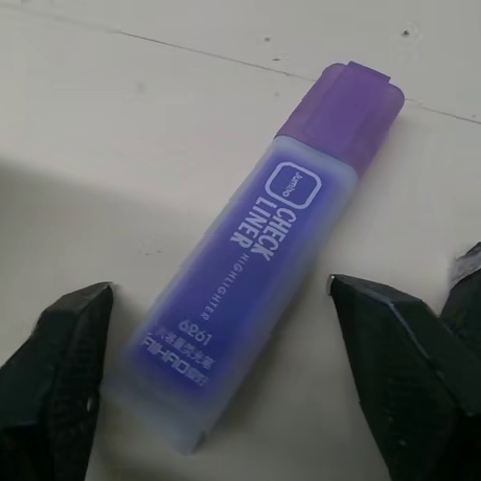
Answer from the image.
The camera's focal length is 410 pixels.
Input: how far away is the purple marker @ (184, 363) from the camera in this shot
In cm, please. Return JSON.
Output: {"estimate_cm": 8.3}
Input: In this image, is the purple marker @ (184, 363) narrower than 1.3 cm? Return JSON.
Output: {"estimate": false}
